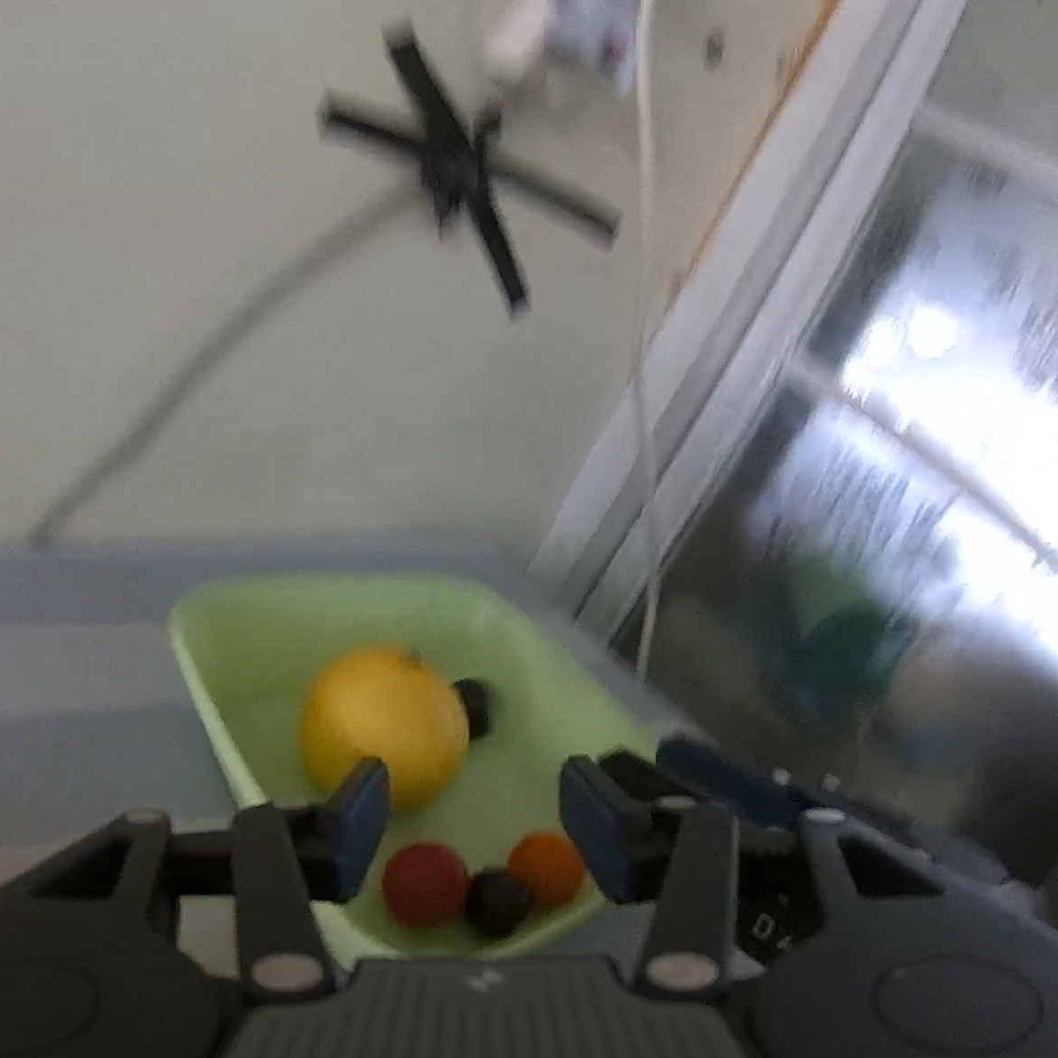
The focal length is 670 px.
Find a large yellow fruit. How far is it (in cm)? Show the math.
Location: (376, 703)
Edge pixels: (306, 703), (466, 747)
Size in pixels = √((466 − 306)² + (747 − 703)²) = 166 px
Real size ≈ 6.1 cm
Depth = focal length × real size ÷ size in pixels = 670 × 6.1 ÷ 166 = 24.6 cm
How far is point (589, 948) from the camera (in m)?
0.241
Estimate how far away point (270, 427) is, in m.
0.357
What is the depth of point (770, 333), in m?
0.470
